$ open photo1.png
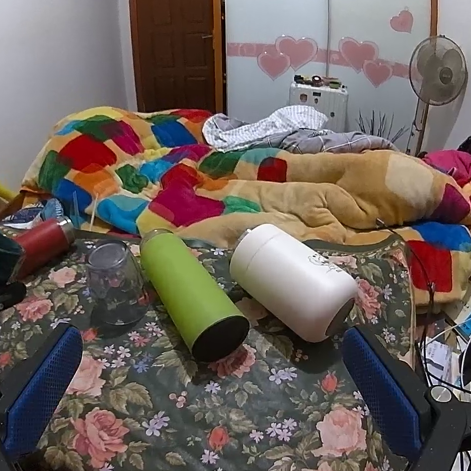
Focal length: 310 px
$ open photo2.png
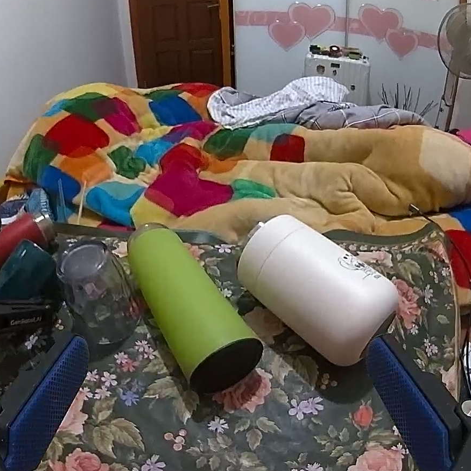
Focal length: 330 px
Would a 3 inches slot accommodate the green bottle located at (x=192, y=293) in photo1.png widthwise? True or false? True.
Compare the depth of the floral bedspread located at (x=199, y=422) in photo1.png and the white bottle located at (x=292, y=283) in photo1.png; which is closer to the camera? The floral bedspread.
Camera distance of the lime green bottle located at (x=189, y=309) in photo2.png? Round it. 10 inches.
